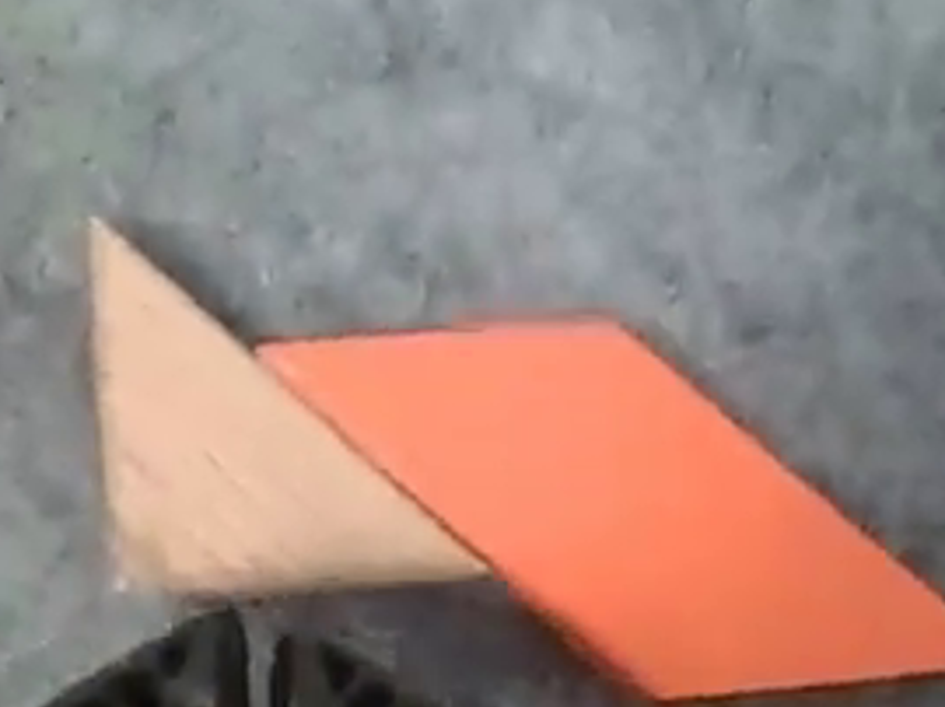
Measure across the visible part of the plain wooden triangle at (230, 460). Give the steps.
True span ≈ 2.3 cm
Edge pixels: (120, 582), (292, 393)
Apparent span = √((292 - 120)² + (582 - 393)²) = 256 px
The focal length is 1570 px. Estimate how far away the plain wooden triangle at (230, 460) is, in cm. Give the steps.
Depth = focal length × true span / apparent span = 1570 × 2.3 / 256 = 14.1 cm
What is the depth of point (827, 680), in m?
0.145
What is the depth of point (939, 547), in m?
0.158
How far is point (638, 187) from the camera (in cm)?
15.9
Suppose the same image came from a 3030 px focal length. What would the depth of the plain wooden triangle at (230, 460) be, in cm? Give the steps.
Depth = focal length × true span / apparent span = 3030 × 2.3 / 256 = 27.2 cm
